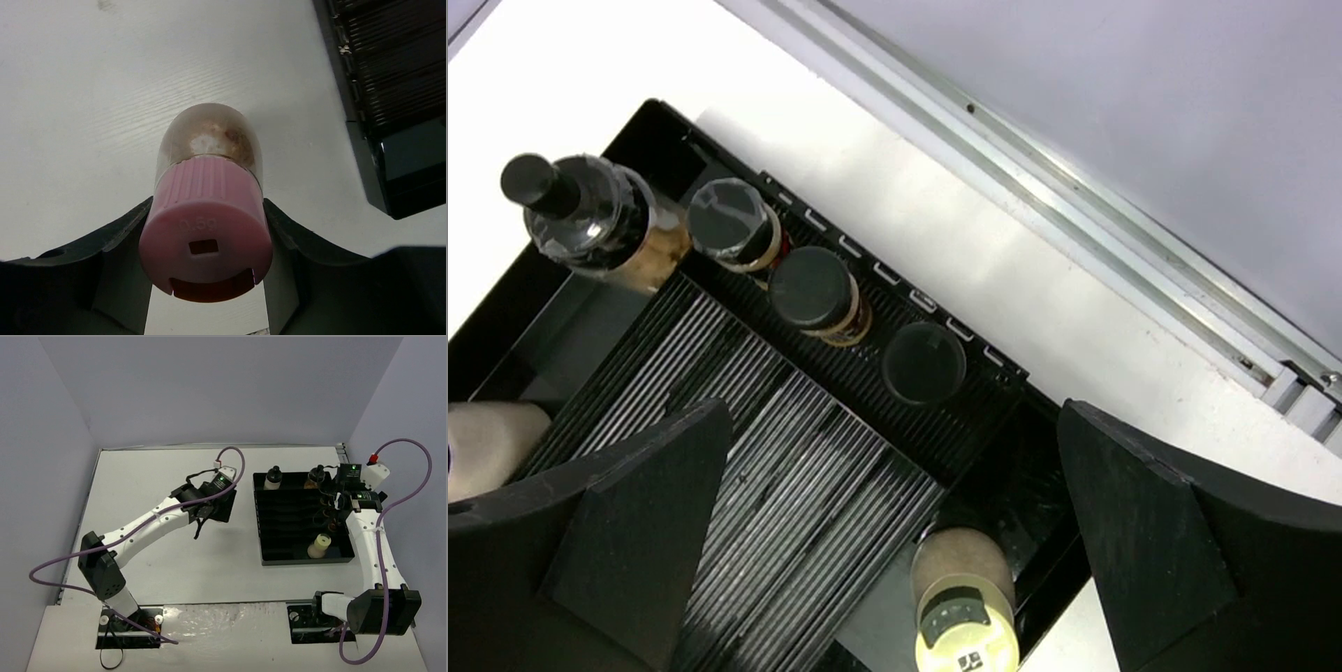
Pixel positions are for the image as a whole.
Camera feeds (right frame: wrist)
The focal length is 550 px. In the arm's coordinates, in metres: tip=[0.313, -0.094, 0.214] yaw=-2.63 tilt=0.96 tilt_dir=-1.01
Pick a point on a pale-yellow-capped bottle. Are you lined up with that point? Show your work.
Pale-yellow-capped bottle: at (965, 619)
Where the gripper would land if lowered straight down: (909, 403)
Offset right in the image ~ 0.025 m
Offset up in the image ~ -0.095 m
Image right, in the arm's axes = (cos(yaw), sin(yaw)) = (cos(-2.63), sin(-2.63)) = (-0.872, -0.490)
Image up, in the arm's axes = (-sin(yaw), cos(yaw)) = (0.490, -0.872)
Move = offset right * image right + offset up * image up = 0.025 * (-0.872, -0.490) + (-0.095) * (0.490, -0.872) = (-0.068, 0.071) m
Target = tip + move = (0.313, -0.094) + (-0.068, 0.071) = (0.245, -0.023) m
Distance to move = sqrt((-0.068)**2 + 0.071**2) = 0.098 m
Lined up (within 0.02 m)? 0.098 >= 0.02, so no
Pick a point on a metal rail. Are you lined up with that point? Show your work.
Metal rail: at (1105, 239)
Where the gripper would land if lowered straight down: (909, 403)
Offset right in the image ~ 0.132 m
Offset up in the image ~ 0.112 m
Image right, in the arm's axes = (cos(yaw), sin(yaw)) = (cos(-2.63), sin(-2.63)) = (-0.872, -0.490)
Image up, in the arm's axes = (-sin(yaw), cos(yaw)) = (0.490, -0.872)
Move = offset right * image right + offset up * image up = 0.132 * (-0.872, -0.490) + 0.112 * (0.490, -0.872) = (-0.060, -0.162) m
Target = tip + move = (0.313, -0.094) + (-0.060, -0.162) = (0.253, -0.256) m
Distance to move = sqrt((-0.060)**2 + (-0.162)**2) = 0.173 m
Lined up (within 0.02 m)? 0.173 >= 0.02, so no
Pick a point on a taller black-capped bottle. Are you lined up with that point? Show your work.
Taller black-capped bottle: at (590, 223)
Where the gripper would land if lowered straight down: (909, 403)
Offset right in the image ~ -0.158 m
Offset up in the image ~ 0.090 m
Image right, in the arm's axes = (cos(yaw), sin(yaw)) = (cos(-2.63), sin(-2.63)) = (-0.872, -0.490)
Image up, in the arm's axes = (-sin(yaw), cos(yaw)) = (0.490, -0.872)
Move = offset right * image right + offset up * image up = -0.158 * (-0.872, -0.490) + 0.090 * (0.490, -0.872) = (0.182, -0.001) m
Target = tip + move = (0.313, -0.094) + (0.182, -0.001) = (0.495, -0.095) m
Distance to move = sqrt(0.182**2 + (-0.001)**2) = 0.182 m
Lined up (within 0.02 m)? 0.182 >= 0.02, so no
